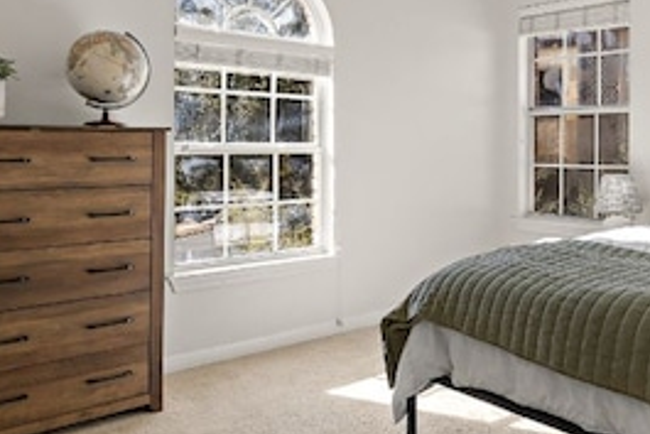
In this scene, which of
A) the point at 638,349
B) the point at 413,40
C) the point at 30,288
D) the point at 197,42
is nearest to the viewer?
the point at 638,349

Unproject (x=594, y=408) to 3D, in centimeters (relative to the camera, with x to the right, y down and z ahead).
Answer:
(78, 55, 195)

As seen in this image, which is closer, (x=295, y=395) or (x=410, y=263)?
(x=295, y=395)

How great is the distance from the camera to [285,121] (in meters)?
4.33

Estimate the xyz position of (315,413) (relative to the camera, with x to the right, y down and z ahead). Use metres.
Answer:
(-0.01, 0.84, 3.22)

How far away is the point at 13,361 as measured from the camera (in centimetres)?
302

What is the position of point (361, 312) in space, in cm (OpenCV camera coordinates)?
(27, 60, 459)

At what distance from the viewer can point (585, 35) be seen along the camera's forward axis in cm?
458

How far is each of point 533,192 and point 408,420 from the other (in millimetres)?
2941

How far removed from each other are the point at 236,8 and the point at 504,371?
2.71m

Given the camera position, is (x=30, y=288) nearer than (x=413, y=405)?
No

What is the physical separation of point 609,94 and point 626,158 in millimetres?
470

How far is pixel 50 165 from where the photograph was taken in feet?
9.89

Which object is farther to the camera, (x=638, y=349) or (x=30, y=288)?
(x=30, y=288)

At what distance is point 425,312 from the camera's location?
2473 mm

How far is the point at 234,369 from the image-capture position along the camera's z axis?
3908mm

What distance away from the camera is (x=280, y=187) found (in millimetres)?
4358

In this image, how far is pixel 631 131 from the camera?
4.21m

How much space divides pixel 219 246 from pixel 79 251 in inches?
44.3

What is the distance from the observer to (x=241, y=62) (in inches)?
159

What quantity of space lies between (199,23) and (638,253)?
2.63 metres

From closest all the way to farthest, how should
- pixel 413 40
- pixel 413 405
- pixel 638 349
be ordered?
pixel 638 349
pixel 413 405
pixel 413 40

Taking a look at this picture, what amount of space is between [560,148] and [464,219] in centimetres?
87
